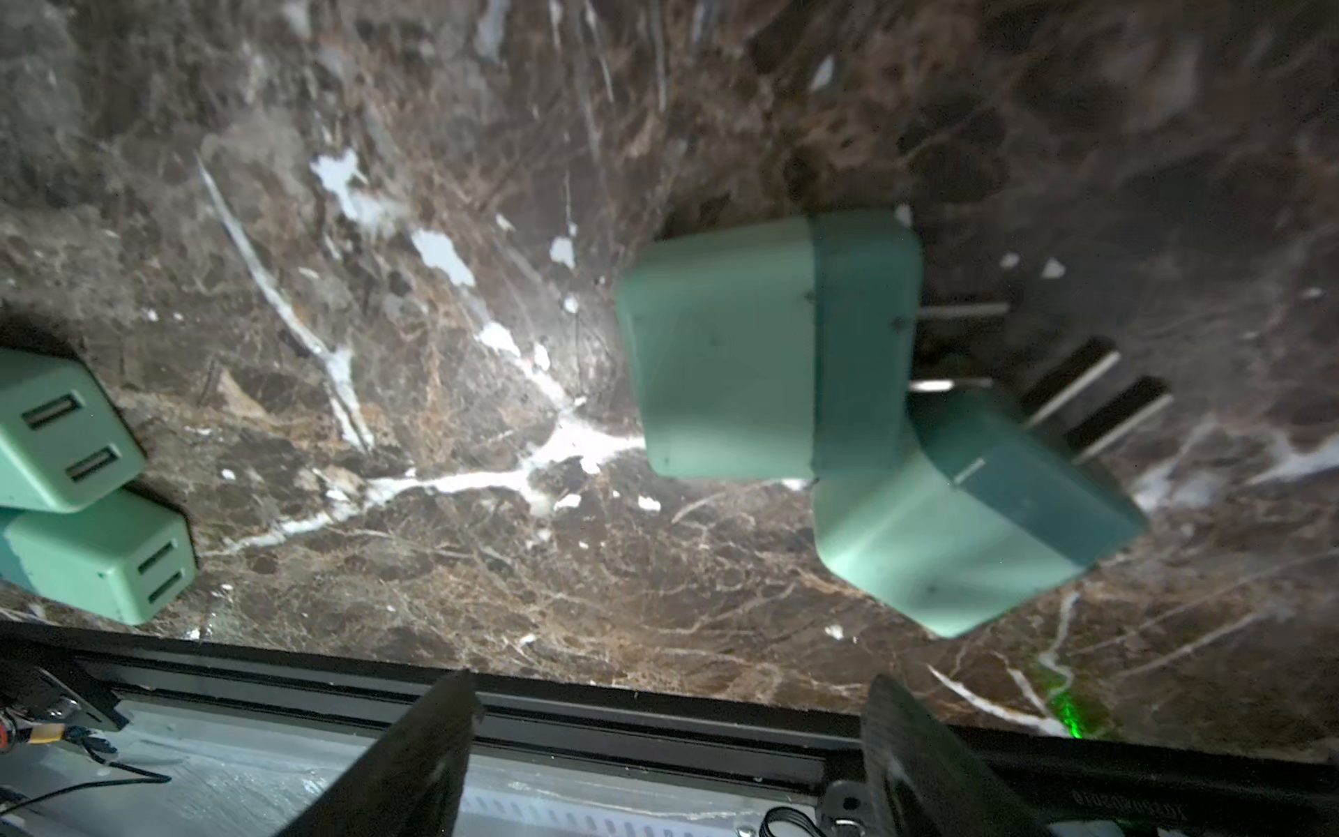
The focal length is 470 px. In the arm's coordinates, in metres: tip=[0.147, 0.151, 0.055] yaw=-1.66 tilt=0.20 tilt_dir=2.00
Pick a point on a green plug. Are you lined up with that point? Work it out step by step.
Green plug: at (109, 559)
Where the gripper would land: (694, 523)
Offset right in the picture: about -0.186 m
Offset up in the picture: about -0.021 m
Picture right, in the arm's axes = (cos(yaw), sin(yaw)) = (cos(-1.66), sin(-1.66)) = (-0.089, -0.996)
Picture up, in the arm's axes = (-sin(yaw), cos(yaw)) = (0.996, -0.089)
Move = offset right * picture right + offset up * picture up = -0.186 * (-0.089, -0.996) + (-0.021) * (0.996, -0.089) = (-0.004, 0.187) m
Goal = tip + move = (0.147, 0.151) + (-0.004, 0.187) = (0.143, 0.338) m
Distance to move = sqrt((-0.004)^2 + 0.187^2) = 0.187 m
Lined up (within 0.02 m)? 0.187 >= 0.02, so no
